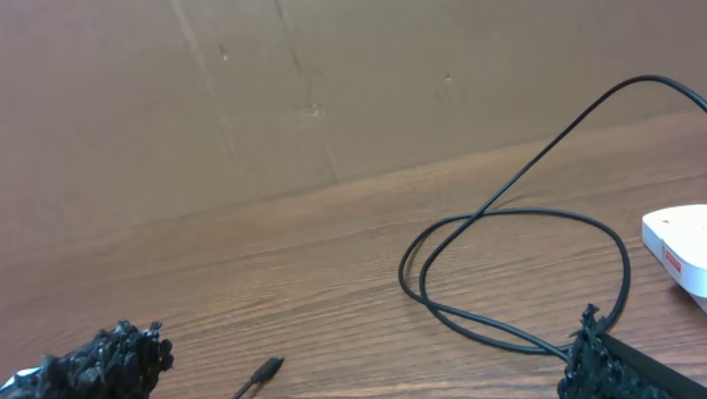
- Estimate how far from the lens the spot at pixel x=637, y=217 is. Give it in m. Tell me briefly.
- In this image, the depth of the spot at pixel x=637, y=217 is roughly 0.385 meters.
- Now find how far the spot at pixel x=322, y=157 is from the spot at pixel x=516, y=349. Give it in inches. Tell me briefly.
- distance from the spot at pixel x=516, y=349 to the spot at pixel x=322, y=157 is roughly 16.5 inches
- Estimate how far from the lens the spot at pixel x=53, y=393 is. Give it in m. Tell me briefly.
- The z-distance from the camera to the spot at pixel x=53, y=393 is 0.066 meters.
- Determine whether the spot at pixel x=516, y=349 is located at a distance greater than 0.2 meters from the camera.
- Yes
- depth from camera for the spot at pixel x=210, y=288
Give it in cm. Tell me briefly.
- Measured from the camera, the spot at pixel x=210, y=288 is 50.1 centimeters away.
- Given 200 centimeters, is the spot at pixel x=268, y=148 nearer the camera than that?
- Yes
